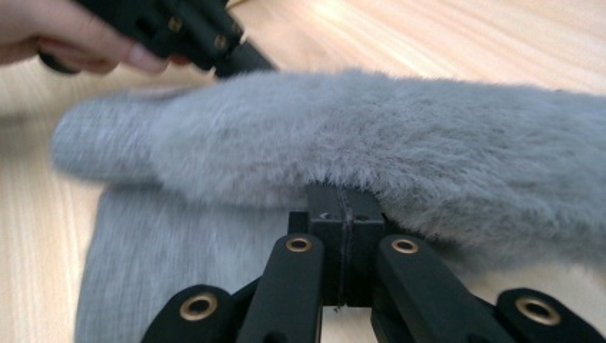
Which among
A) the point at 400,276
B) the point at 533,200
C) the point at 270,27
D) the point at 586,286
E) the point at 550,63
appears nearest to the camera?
the point at 400,276

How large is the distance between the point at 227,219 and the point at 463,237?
118 mm

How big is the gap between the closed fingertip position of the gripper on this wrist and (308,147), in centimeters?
1.8

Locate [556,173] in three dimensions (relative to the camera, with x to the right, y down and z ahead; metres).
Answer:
(0.085, 0.001, 0.102)

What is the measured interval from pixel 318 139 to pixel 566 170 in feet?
0.26

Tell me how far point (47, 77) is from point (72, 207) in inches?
6.44

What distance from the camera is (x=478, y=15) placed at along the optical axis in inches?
9.42

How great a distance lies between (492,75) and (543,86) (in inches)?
1.16

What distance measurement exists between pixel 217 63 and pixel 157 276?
11.5 cm

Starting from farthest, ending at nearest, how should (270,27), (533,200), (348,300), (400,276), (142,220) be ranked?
(270,27)
(142,220)
(533,200)
(348,300)
(400,276)

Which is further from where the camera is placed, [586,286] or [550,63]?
[550,63]

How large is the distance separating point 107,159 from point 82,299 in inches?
2.85

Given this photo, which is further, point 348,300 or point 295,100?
point 295,100

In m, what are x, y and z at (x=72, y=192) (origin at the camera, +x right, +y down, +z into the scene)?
(-0.149, 0.014, 0.199)

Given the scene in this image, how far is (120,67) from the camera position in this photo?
10.56 inches

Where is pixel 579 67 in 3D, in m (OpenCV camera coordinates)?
(0.175, -0.065, 0.195)

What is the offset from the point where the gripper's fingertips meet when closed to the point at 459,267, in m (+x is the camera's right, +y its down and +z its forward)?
(0.052, 0.031, 0.008)

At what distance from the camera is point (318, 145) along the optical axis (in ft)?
0.39

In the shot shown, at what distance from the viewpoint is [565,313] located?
0.179 ft

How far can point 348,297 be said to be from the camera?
82 millimetres

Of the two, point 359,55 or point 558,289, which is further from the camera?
point 359,55

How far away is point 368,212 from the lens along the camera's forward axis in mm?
81

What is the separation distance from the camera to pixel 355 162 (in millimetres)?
93

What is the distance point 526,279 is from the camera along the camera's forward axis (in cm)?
11.6

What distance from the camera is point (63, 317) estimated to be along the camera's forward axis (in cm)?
15.3

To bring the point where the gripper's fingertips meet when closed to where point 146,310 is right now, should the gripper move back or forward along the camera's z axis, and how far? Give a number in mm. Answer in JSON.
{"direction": "forward", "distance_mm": 28}

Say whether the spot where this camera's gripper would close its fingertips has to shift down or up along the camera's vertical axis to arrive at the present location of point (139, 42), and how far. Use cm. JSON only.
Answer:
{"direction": "up", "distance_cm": 6.8}
